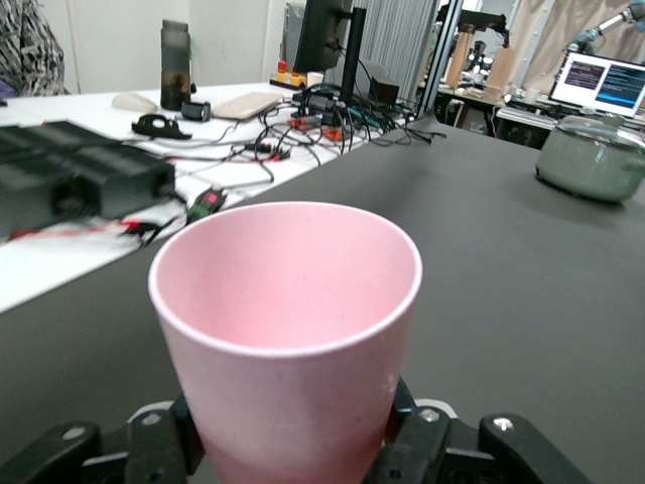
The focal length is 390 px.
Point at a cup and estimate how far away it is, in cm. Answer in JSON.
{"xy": [287, 323], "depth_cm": 14.6}
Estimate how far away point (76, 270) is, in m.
0.41
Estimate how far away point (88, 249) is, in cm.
44.1
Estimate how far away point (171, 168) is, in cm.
56.0
